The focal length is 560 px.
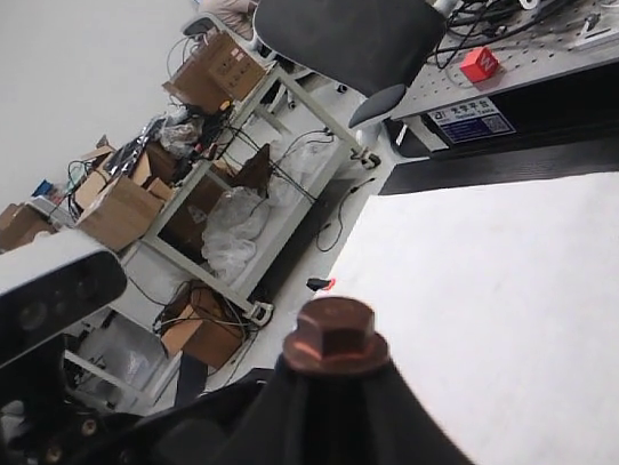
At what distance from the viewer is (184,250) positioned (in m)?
2.868

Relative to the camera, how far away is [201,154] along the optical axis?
2.484 m

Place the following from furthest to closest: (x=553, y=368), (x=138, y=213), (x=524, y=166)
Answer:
(x=138, y=213) > (x=524, y=166) > (x=553, y=368)

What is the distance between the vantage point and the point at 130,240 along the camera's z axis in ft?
7.741

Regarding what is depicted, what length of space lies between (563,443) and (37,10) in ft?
13.552

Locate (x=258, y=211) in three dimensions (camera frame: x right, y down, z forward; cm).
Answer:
(-24.9, -10.1, 275.8)

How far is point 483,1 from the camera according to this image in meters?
0.835

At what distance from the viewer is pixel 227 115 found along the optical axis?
8.304 feet

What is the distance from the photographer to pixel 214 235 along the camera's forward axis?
9.203ft

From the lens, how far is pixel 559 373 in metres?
0.452

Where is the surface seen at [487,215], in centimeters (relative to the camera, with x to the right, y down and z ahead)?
(20.8, -2.0, 65.0)

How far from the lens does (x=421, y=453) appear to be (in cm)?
7.9

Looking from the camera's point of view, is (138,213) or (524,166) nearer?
(524,166)

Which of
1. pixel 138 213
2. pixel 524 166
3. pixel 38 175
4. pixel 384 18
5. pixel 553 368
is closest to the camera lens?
pixel 553 368

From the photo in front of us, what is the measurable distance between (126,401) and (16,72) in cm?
219.3

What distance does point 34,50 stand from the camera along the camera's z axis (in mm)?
3705

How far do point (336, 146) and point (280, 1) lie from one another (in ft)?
3.848

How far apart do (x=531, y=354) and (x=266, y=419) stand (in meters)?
0.445

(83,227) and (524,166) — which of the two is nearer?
(524,166)

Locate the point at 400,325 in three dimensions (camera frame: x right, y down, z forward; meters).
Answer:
(0.104, 0.106, 0.639)

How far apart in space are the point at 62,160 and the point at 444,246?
3.656 m

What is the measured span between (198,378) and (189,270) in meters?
0.614

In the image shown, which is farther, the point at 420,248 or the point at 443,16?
the point at 443,16
